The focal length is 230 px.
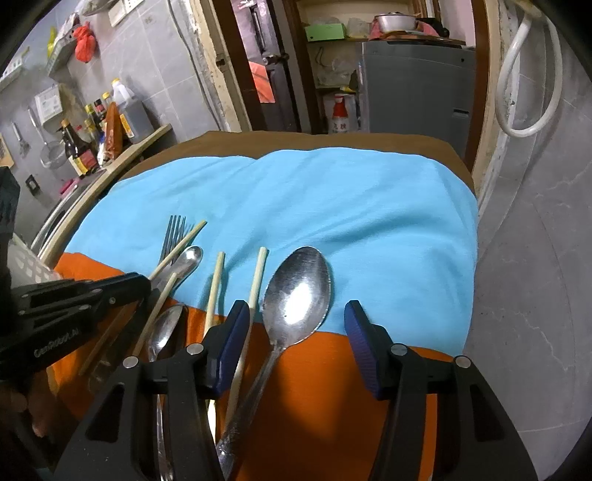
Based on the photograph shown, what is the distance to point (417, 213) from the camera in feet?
0.430

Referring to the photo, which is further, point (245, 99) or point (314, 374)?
point (245, 99)

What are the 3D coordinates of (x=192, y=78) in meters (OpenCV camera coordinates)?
(-0.277, -0.460, 0.450)

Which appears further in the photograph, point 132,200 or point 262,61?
point 262,61

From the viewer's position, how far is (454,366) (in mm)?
61

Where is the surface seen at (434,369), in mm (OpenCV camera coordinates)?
(55, 48, 67)

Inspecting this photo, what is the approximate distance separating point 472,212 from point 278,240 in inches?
6.16

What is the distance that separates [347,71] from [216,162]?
162.0 cm

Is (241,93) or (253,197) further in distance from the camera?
(241,93)

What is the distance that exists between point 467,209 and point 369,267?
0.098 m

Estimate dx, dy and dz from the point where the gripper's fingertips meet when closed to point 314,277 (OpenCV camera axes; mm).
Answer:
(11, -19, -2)

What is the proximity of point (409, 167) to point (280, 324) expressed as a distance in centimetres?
14.0

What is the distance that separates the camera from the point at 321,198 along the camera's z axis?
0.512 ft

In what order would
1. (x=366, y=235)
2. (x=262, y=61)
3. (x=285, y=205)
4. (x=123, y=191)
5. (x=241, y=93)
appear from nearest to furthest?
(x=366, y=235) < (x=285, y=205) < (x=123, y=191) < (x=241, y=93) < (x=262, y=61)

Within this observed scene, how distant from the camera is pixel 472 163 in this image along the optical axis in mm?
473

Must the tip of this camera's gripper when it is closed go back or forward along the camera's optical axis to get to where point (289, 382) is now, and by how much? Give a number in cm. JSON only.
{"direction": "back", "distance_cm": 2.5}

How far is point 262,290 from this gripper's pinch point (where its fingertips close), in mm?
24

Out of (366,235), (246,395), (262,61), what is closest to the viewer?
(246,395)

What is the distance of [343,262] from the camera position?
0.136m

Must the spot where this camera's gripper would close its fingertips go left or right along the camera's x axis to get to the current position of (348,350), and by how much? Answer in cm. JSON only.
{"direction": "right", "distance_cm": 2.8}

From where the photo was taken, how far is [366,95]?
26.49 inches

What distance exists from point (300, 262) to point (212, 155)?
177mm

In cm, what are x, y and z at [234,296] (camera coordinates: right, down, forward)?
(-3.8, 3.2, 14.0)

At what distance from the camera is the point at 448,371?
0.064 metres

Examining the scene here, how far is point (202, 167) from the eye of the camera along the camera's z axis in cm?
21.4

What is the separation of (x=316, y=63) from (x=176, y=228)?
1738mm

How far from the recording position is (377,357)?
0.074 m
